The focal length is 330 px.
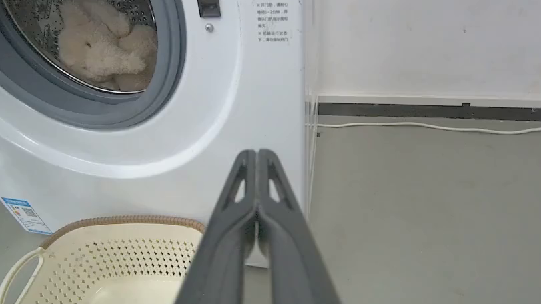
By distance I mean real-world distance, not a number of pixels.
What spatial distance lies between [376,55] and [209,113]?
0.59 meters

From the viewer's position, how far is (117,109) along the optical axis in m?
0.45

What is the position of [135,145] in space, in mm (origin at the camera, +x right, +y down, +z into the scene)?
(-201, -11, 470)

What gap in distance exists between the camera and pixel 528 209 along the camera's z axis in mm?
688

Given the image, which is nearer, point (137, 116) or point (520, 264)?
point (137, 116)

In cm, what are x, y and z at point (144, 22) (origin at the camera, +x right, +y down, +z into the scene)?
(-25.0, -25.7, 61.8)

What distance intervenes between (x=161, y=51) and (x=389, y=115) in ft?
2.42

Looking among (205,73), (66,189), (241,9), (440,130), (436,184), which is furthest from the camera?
(440,130)

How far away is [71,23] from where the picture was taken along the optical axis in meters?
0.55

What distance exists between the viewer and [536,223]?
662mm

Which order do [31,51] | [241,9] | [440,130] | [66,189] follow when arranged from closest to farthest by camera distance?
[241,9] < [31,51] < [66,189] < [440,130]

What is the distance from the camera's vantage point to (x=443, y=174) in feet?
2.55

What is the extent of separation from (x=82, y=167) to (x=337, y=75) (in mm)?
666

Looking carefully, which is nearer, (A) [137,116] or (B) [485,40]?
(A) [137,116]

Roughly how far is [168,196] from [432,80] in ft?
2.39

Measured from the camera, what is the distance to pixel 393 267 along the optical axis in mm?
615

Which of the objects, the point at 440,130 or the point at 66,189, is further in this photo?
the point at 440,130

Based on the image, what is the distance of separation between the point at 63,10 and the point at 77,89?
0.17 metres

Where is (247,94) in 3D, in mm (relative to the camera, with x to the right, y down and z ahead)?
(-26, -65, 359)

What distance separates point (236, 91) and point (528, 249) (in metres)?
0.63

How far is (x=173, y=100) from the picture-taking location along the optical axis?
40.8cm

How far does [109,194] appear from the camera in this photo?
0.53 meters

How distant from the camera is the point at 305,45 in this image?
322 mm
